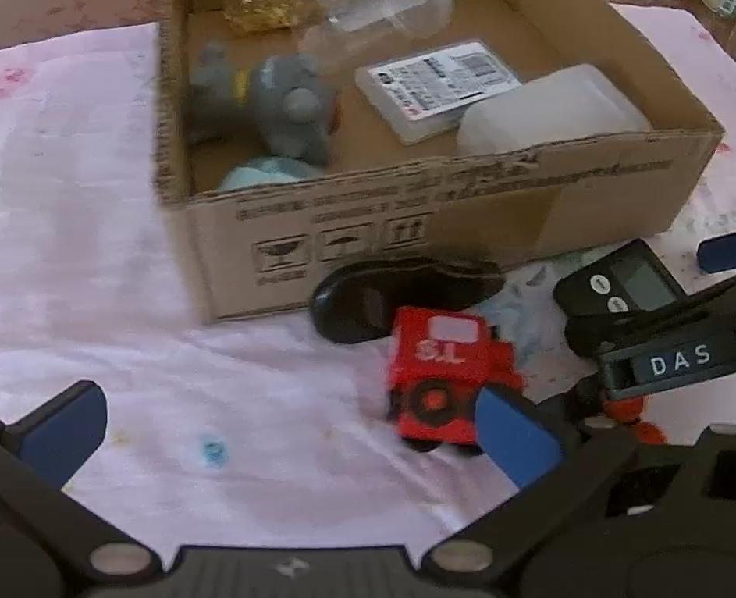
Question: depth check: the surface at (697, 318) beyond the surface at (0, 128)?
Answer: nope

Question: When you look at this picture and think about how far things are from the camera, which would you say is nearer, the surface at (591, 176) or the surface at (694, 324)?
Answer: the surface at (694, 324)

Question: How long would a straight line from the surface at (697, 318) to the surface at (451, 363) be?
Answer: 0.090 metres

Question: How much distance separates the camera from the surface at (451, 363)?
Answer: 0.211 metres

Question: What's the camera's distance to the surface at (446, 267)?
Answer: 0.233 metres

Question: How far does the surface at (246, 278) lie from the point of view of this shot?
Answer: 0.217 metres

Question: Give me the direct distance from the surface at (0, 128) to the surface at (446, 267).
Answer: 0.271 metres

